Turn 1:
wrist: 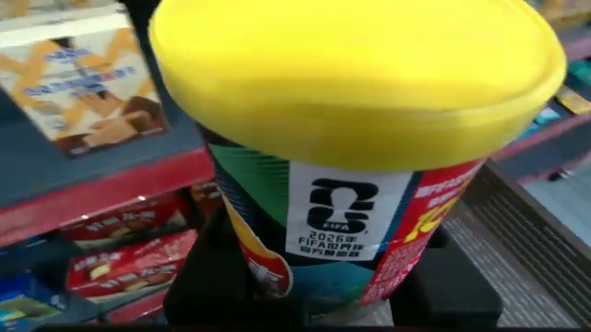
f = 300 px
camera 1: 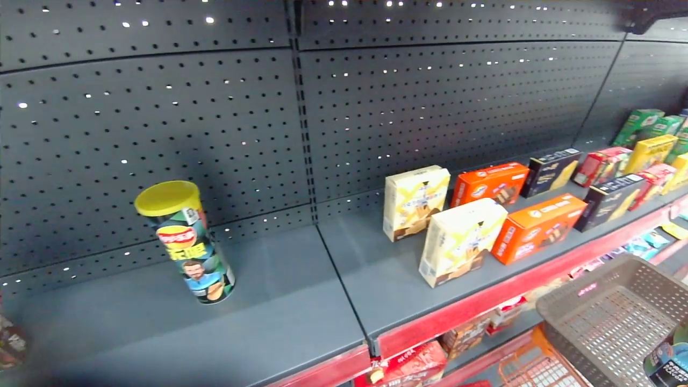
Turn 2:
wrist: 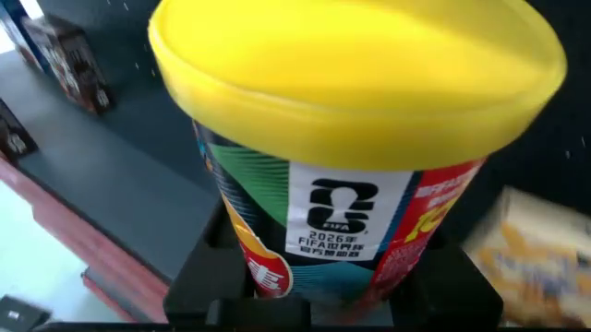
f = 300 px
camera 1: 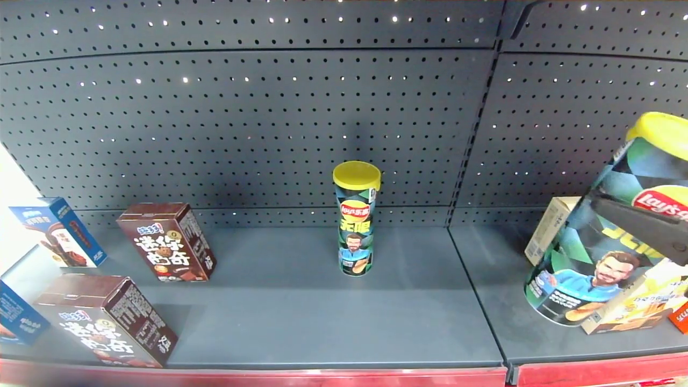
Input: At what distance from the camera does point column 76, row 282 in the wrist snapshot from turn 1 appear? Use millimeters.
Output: 511 mm
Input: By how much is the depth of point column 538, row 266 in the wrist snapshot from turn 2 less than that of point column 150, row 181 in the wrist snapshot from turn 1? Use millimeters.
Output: 74 mm
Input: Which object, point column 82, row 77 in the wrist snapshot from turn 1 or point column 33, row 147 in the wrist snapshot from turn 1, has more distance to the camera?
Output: point column 33, row 147 in the wrist snapshot from turn 1
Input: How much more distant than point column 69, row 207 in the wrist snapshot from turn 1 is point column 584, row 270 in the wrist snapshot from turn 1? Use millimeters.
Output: 89 mm
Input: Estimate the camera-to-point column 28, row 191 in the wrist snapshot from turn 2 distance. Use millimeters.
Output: 453 mm
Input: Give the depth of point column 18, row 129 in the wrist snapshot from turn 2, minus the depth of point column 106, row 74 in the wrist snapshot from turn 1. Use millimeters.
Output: 207 mm
